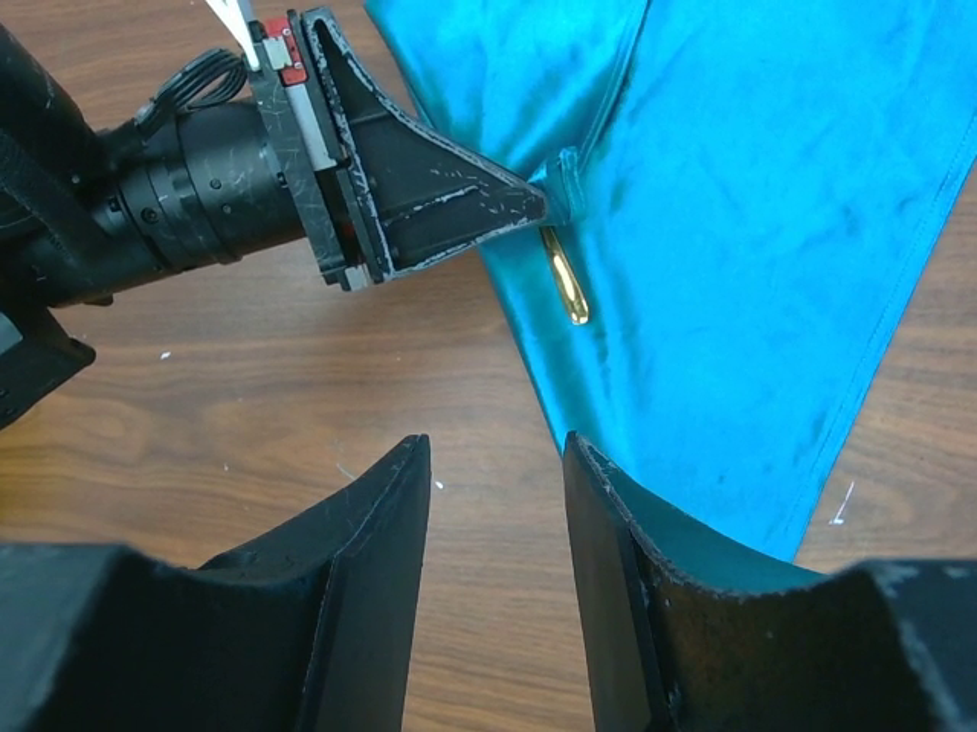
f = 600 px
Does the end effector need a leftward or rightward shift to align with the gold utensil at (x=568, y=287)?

Right.

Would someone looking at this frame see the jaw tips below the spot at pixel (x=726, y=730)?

No.

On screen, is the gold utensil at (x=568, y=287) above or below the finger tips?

Above.

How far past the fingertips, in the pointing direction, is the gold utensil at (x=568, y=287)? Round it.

16 cm.

